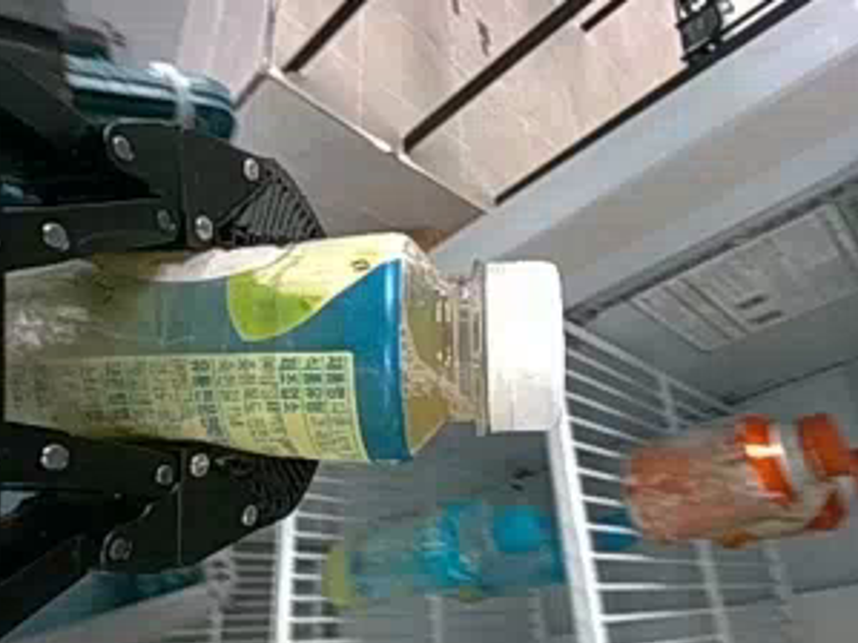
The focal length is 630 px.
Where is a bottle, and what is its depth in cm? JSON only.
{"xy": [311, 351], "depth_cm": 12.6}
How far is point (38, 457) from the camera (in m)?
0.097
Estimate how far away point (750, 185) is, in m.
0.346
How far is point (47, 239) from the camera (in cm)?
10.1
